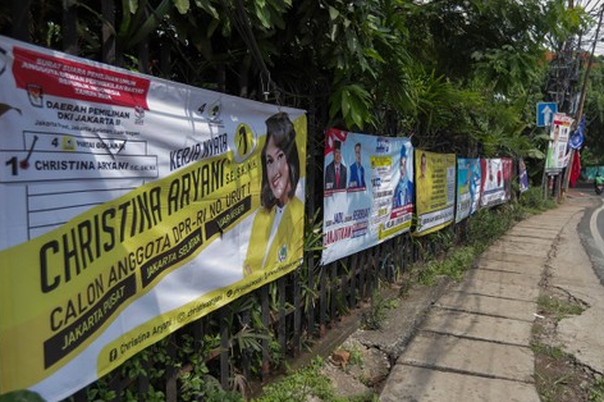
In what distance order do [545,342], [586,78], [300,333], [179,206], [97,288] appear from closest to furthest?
[97,288]
[179,206]
[300,333]
[545,342]
[586,78]

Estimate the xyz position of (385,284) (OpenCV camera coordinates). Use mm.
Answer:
(828, 822, 4937)

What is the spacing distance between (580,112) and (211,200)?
75.3 feet

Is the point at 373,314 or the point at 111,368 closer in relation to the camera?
the point at 111,368

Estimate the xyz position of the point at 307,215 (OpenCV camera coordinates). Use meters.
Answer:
(0.04, 0.10, 3.39)

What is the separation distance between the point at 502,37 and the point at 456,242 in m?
3.38

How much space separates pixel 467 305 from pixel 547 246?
4.54m

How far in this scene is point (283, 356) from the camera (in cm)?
310

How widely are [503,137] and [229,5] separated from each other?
30.5 ft

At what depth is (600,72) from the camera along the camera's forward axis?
112ft

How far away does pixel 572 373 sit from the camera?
11.4 ft

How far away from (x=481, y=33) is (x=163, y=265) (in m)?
4.56

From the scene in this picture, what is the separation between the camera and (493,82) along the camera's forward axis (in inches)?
195

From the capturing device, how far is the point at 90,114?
1682 mm

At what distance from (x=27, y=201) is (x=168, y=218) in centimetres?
61

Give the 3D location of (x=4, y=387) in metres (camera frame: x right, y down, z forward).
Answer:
(-0.80, 0.50, 1.47)

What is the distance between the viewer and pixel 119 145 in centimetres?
181

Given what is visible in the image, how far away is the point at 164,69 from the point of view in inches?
84.8

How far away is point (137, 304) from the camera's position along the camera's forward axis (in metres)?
1.94

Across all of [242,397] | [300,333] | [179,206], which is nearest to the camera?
[179,206]

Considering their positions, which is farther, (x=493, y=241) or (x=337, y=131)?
(x=493, y=241)

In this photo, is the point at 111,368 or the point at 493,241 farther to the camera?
the point at 493,241

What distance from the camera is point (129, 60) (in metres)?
2.04
